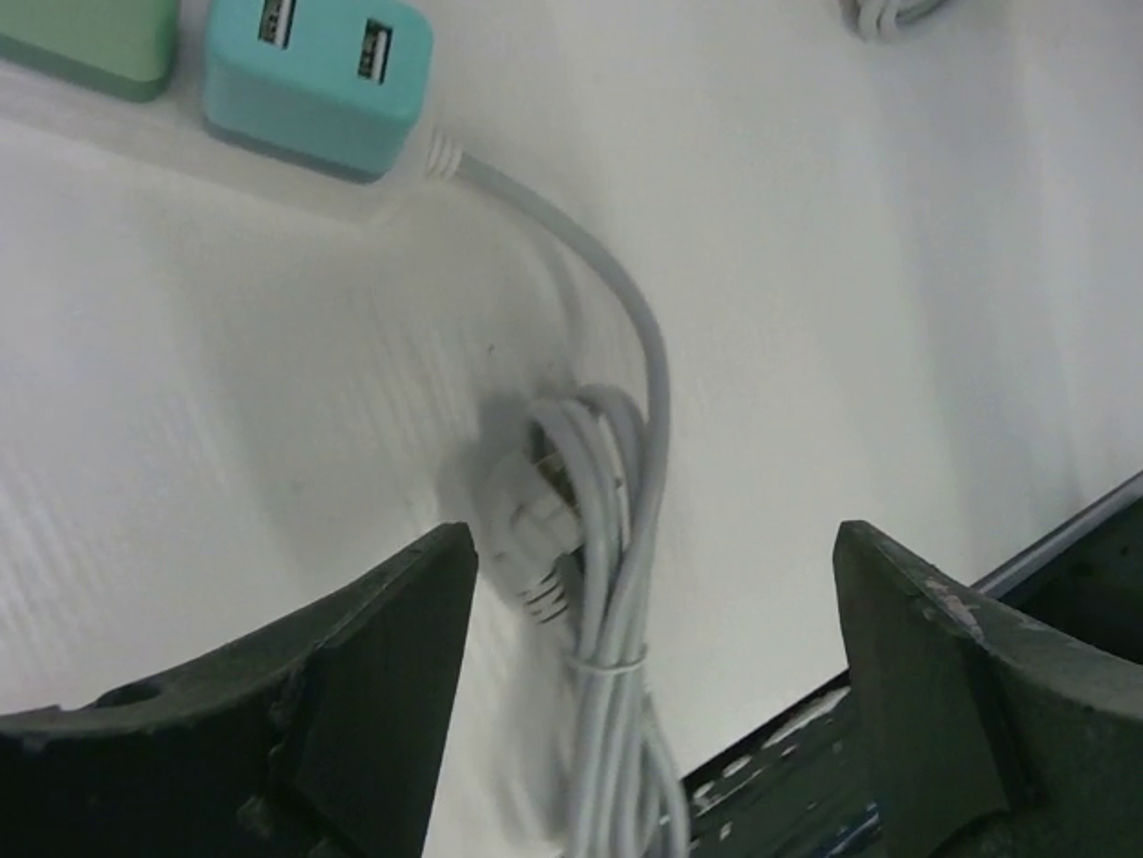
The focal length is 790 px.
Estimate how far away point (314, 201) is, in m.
0.223
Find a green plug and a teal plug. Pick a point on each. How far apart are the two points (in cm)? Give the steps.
Green plug: at (101, 44), depth ≈ 16.4 cm
Teal plug: at (314, 62), depth ≈ 15.2 cm
Difference in the image plane ≈ 5.1 cm
Depth difference = 16.4 - 15.2 = 1.2 cm
Total distance = sqrt(difference in the image plane^2 + depth difference^2) = sqrt(5.1^2 + 1.2^2) = 5.2 cm
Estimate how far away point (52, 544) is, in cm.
19.4
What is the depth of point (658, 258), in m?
0.282
